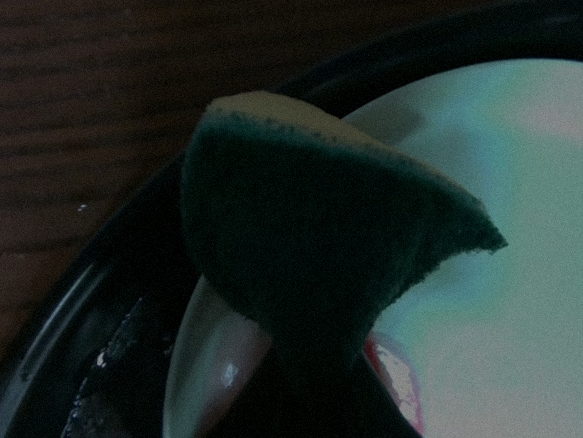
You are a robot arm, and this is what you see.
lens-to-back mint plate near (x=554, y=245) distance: 11 cm
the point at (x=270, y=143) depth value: 7 cm
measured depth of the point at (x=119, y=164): 11 cm
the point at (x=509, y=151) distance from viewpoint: 11 cm
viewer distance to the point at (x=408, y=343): 12 cm
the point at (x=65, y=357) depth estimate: 10 cm
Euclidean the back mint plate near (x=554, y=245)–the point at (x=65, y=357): 14 cm
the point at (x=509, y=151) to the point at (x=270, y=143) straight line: 8 cm
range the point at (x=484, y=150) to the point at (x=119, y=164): 10 cm
